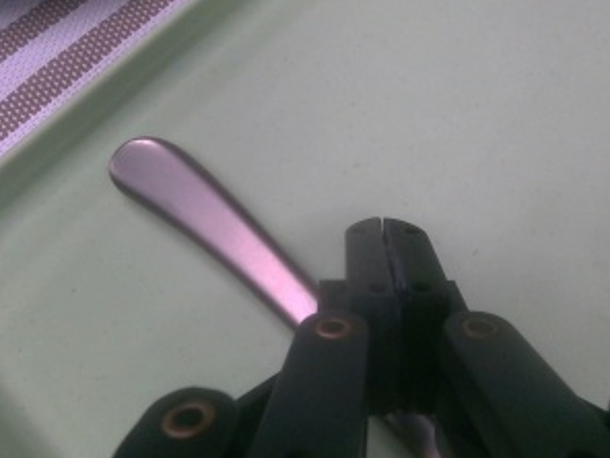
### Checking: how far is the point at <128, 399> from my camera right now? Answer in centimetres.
Somewhere near 11.3cm.

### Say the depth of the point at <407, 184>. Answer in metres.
Estimated at 0.120m.

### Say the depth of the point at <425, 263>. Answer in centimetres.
I'd say 8.3cm.

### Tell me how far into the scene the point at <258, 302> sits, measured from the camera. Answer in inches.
Around 4.6in.

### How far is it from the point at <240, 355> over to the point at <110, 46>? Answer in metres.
Roughly 0.103m in a straight line.

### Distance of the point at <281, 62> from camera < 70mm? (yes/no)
No

